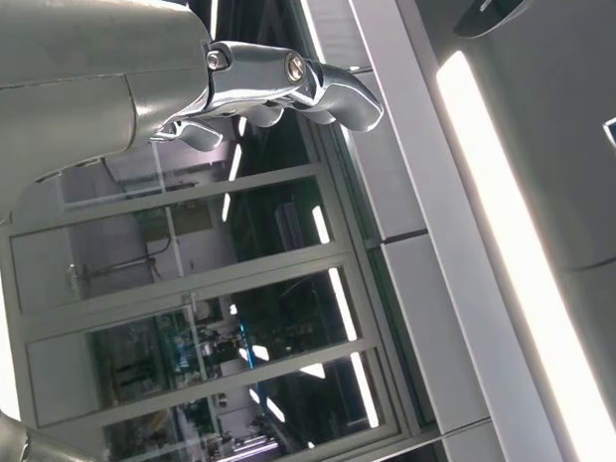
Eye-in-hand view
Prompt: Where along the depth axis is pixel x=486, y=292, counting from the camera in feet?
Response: 7.9 feet

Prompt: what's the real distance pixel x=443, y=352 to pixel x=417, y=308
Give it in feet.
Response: 0.9 feet

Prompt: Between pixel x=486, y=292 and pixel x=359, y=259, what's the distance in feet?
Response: 2.4 feet

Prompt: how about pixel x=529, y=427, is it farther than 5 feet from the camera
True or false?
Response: true

